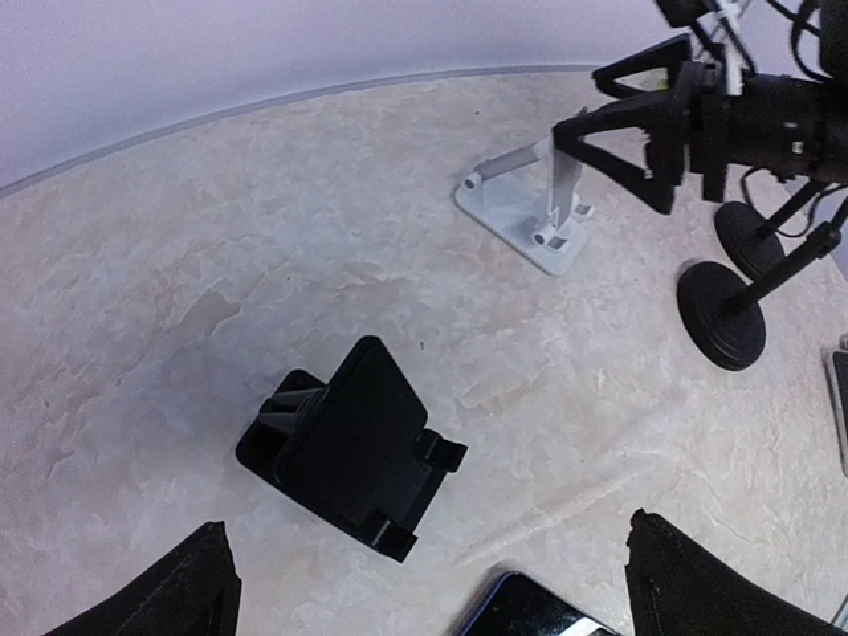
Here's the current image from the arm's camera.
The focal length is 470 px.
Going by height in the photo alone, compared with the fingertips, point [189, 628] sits lower.
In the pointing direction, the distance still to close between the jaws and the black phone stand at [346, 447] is 3 in.
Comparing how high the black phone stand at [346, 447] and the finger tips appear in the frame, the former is higher.
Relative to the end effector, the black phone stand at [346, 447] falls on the left.
